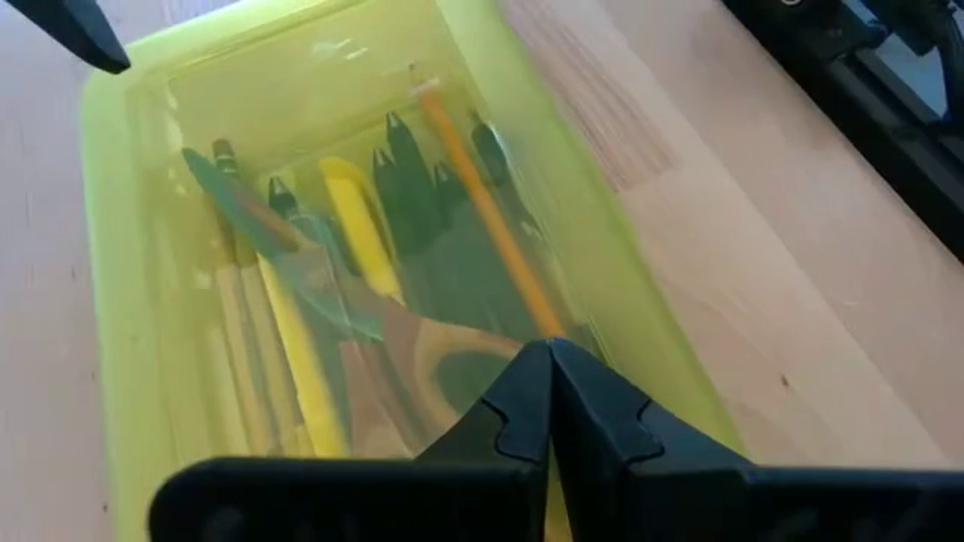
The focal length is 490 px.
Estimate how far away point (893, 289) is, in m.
0.159
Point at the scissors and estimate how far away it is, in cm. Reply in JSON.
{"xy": [399, 344], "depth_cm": 16.2}
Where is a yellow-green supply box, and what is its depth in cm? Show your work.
Location: (363, 112)
Edge pixels: (95, 286), (615, 203)
Size in the image = √((615 - 95)² + (286 - 203)²) = 527 px
Actual size ≈ 19.6 cm
Depth = focal length · actual size / size in the image = 490 · 19.6 / 527 = 18.2 cm
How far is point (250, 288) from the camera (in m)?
0.175
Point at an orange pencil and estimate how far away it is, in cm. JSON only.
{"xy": [523, 277], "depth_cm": 16.7}
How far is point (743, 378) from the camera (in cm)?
15.3
